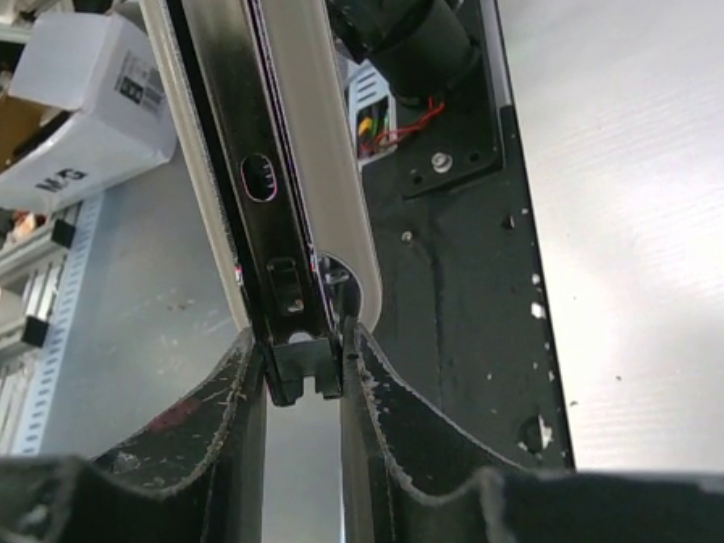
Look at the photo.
Along the camera's viewing axis, pixel (214,283) is 0.51 m out.
The distance from the camera to pixel (34,5) comes out to 1.24 m.
The camera sees pixel (118,346) at a depth of 0.55 m.
Between pixel (420,81) and pixel (252,346), the one that lies farther from the camera is pixel (420,81).
Comparing pixel (246,346) with pixel (530,136), the object at greater depth is pixel (530,136).
